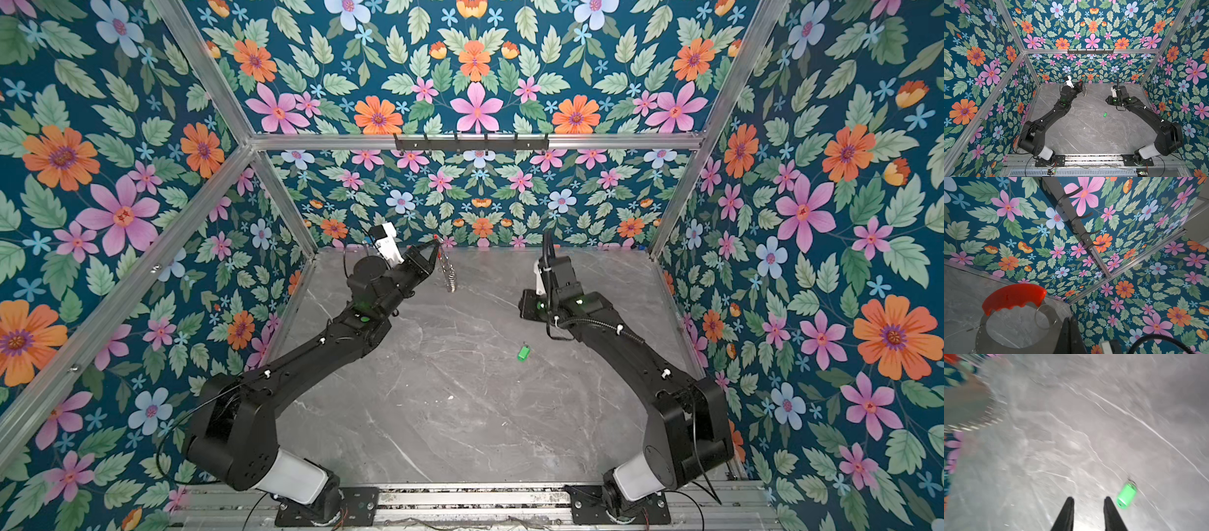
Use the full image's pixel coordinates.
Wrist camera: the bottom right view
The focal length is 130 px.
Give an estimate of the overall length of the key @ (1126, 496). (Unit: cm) ~5.4 centimeters
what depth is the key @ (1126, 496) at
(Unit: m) ~0.243 meters
